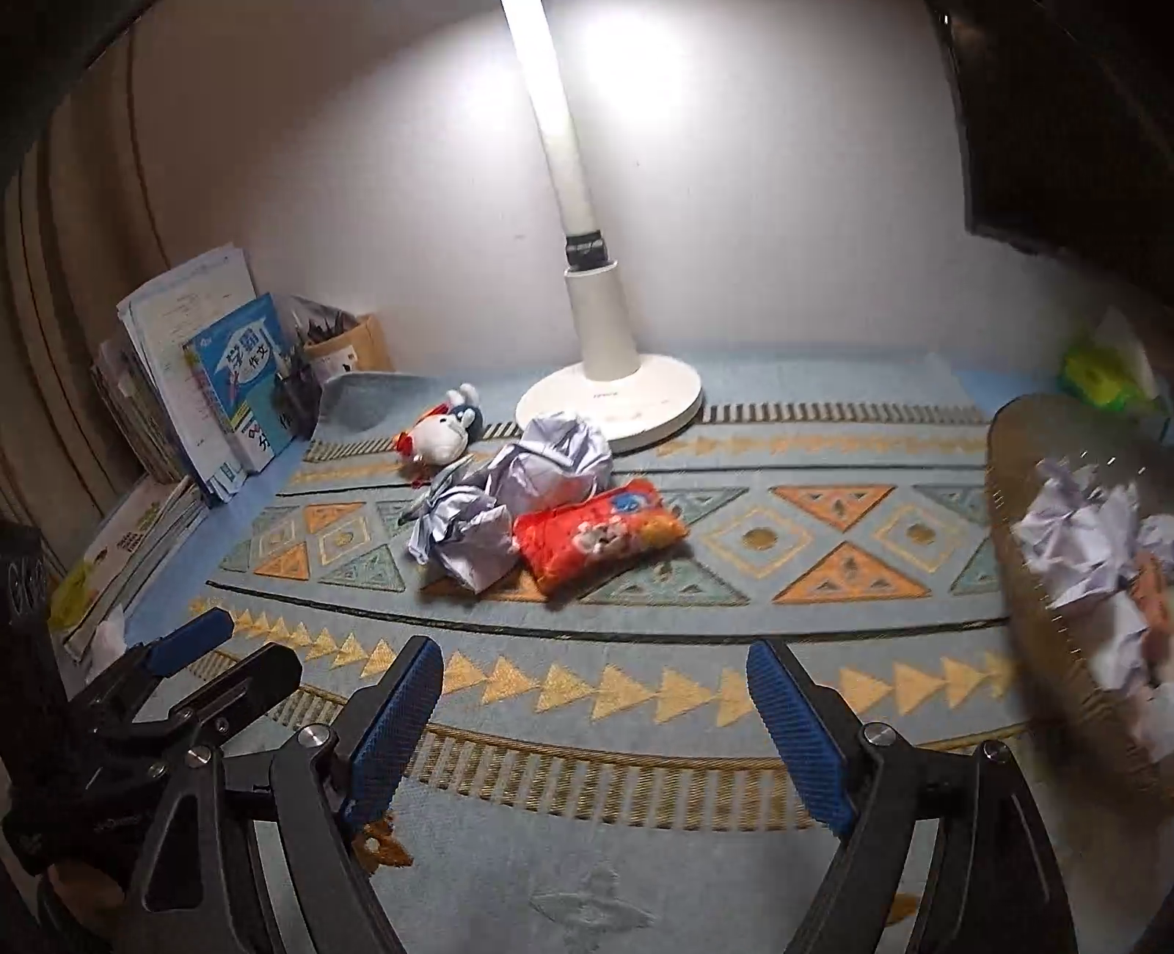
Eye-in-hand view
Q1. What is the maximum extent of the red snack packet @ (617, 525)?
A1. 0.082 m

